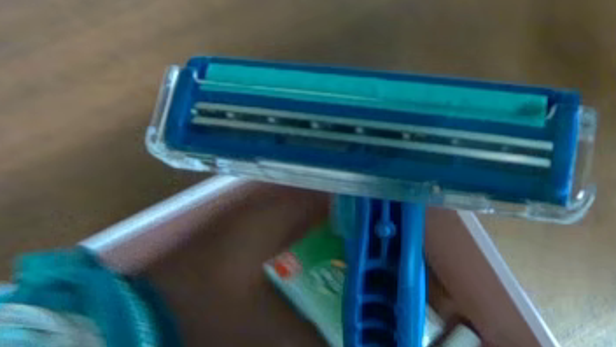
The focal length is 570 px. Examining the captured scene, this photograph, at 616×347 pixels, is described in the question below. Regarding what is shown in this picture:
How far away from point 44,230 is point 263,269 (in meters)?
0.119

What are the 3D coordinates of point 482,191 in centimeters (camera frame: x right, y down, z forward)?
(2.2, 0.2, 7.0)

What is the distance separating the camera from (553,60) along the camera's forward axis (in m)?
0.390

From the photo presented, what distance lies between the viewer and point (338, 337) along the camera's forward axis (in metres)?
0.293

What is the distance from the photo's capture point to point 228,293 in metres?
0.322

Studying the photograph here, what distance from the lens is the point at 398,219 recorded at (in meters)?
0.083

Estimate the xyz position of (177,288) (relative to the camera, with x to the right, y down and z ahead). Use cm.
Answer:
(-6.9, 6.3, 32.0)

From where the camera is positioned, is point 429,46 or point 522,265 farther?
point 429,46

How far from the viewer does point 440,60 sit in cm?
38.1

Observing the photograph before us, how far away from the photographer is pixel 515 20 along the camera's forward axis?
0.397 meters

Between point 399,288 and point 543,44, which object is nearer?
point 399,288

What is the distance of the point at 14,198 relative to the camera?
0.333 metres

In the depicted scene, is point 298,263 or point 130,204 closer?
point 298,263

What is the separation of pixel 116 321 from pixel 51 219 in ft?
0.518

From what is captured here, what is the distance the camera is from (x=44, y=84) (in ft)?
1.164

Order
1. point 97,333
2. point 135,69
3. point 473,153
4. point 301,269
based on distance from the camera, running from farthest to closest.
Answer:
1. point 135,69
2. point 301,269
3. point 97,333
4. point 473,153

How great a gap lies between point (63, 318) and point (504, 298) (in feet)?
0.603

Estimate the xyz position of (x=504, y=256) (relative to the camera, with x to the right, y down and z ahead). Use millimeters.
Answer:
(123, 52, 342)

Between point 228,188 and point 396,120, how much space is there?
0.656 feet

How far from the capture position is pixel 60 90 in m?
0.354

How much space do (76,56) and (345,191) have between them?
0.324 metres

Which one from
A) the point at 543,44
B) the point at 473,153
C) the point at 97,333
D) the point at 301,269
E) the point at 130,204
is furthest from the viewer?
the point at 543,44

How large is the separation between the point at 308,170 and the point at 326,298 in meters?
0.230
